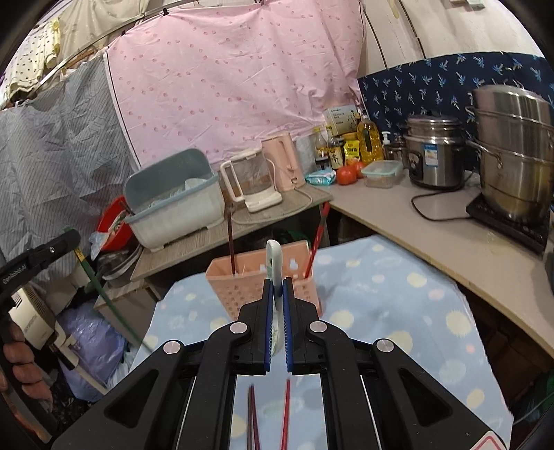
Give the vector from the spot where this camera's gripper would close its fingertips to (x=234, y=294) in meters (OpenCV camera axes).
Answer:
(-0.080, 0.074, 0.241)

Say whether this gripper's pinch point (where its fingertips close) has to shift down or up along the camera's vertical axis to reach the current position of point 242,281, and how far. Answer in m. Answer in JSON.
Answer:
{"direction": "down", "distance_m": 0.045}

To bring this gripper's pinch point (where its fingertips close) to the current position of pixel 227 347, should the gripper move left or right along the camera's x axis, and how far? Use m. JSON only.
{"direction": "left", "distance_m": 0.018}

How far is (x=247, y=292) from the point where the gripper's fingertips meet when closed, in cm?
24.7

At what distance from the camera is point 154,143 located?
807mm

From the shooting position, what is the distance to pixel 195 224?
2.516 feet

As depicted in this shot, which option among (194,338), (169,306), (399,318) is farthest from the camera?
(169,306)

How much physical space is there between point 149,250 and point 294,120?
3.059 feet

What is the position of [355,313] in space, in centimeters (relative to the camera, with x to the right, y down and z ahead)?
(14.6, 15.4, 37.3)

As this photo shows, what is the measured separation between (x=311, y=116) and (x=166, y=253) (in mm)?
995

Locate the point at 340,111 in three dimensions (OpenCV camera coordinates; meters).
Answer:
(0.355, -0.700, 1.067)

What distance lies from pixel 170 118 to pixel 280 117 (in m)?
0.533

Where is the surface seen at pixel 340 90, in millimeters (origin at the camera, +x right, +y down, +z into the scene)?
(356, -820, 1006)

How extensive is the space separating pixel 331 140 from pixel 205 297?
0.935m

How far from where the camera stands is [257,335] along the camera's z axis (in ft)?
0.241

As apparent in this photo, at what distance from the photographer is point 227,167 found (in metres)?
0.799

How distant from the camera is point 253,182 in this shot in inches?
33.12

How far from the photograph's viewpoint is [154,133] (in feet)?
2.586

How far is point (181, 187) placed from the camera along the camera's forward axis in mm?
868

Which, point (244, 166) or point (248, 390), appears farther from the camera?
point (244, 166)

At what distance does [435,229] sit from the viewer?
451mm

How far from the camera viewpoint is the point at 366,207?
0.661 metres

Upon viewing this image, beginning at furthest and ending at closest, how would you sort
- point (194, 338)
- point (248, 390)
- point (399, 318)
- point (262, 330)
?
point (194, 338), point (399, 318), point (248, 390), point (262, 330)

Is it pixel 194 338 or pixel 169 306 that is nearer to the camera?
pixel 194 338

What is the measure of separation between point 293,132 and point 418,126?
644mm

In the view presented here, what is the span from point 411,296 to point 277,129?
37.33 inches

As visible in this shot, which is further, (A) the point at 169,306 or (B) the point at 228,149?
(B) the point at 228,149
